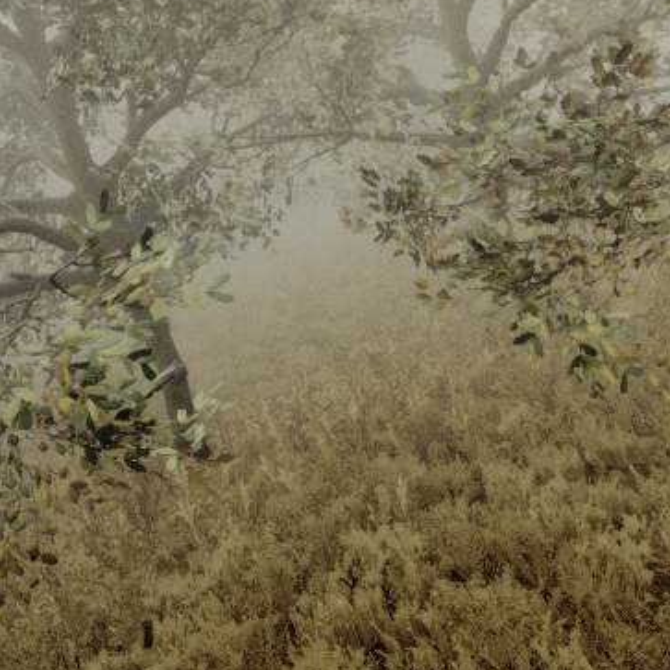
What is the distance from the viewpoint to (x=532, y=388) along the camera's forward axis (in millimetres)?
7008

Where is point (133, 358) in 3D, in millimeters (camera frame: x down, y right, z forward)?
(135, -1302, 3789)

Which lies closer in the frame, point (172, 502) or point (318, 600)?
point (318, 600)

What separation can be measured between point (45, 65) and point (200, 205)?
2.97m

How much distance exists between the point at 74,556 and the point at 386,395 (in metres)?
3.95

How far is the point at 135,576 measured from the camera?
19.5 feet

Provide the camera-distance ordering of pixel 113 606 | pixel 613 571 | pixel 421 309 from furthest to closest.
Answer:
1. pixel 421 309
2. pixel 113 606
3. pixel 613 571

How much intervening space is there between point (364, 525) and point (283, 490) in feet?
3.65

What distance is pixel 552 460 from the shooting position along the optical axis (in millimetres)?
5897

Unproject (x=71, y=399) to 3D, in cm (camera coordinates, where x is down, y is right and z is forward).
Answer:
(47, -204, 454)

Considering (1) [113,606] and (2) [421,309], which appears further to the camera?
(2) [421,309]

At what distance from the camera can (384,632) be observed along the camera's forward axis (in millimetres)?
5072

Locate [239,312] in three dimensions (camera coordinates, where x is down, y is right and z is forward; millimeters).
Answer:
(-766, -2969, 17962)

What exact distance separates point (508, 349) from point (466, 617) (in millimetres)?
4523

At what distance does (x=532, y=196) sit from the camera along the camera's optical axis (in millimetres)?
5341

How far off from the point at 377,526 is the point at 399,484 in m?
0.42

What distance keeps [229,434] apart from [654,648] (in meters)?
5.43

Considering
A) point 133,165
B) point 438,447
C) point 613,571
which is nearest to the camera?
point 613,571

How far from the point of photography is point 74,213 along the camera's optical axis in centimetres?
796

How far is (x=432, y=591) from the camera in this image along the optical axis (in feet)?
15.8

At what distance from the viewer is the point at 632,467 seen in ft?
18.5

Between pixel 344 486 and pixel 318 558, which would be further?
pixel 344 486

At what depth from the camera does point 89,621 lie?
18.5 feet
